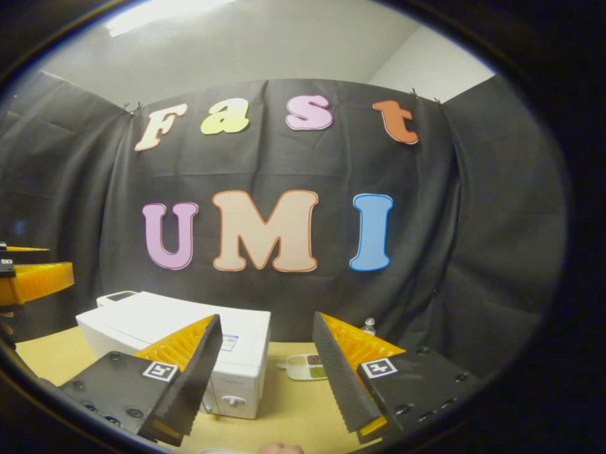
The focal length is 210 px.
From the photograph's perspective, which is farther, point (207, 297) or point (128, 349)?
point (207, 297)

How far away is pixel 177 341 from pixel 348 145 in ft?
2.616

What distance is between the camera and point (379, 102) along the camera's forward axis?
2.343 feet

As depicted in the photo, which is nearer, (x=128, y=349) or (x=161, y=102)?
(x=128, y=349)

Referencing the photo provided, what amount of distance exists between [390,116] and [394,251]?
64.7 centimetres

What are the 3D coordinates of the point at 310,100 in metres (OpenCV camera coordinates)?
(0.064, -0.623, 0.725)

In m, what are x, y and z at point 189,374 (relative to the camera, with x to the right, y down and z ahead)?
(-0.047, 0.077, 0.057)

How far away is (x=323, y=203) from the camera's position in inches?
27.52

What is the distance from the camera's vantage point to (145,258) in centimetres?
67.1

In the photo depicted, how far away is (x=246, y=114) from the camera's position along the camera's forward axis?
71.4 centimetres

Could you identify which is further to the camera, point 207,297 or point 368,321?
point 207,297

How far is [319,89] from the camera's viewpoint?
72.8cm

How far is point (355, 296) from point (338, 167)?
20.95 inches

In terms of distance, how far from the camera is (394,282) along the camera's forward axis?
2.254 feet

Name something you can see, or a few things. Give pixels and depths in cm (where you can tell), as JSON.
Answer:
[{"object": "microwave", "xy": [158, 321], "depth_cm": 29.9}, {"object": "wooden table", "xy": [297, 403]}, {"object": "small white food tray", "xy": [305, 367], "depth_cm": 49.5}]

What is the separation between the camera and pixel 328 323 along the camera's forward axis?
12.8cm

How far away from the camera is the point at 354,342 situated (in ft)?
0.335

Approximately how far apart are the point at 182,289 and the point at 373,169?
3.011 feet
